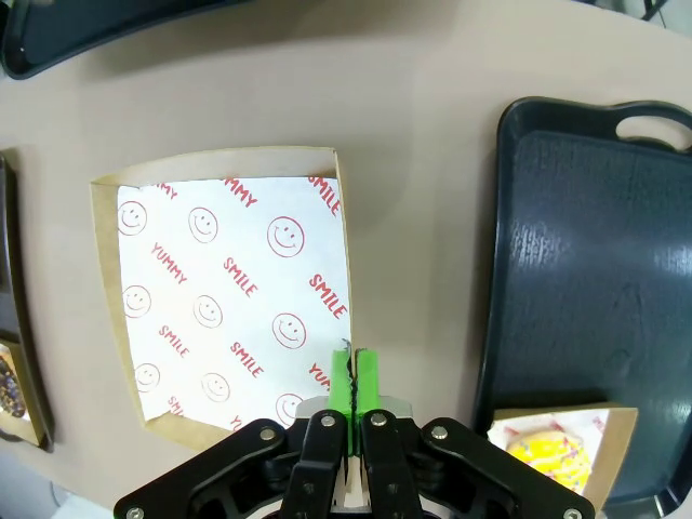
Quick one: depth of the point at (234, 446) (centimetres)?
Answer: 8.9 cm
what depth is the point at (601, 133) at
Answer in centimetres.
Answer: 23.7 cm
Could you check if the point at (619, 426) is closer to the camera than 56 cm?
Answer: Yes
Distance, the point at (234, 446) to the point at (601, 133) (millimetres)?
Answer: 301 mm
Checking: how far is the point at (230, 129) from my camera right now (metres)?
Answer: 0.286 m
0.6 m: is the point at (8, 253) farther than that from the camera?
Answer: No
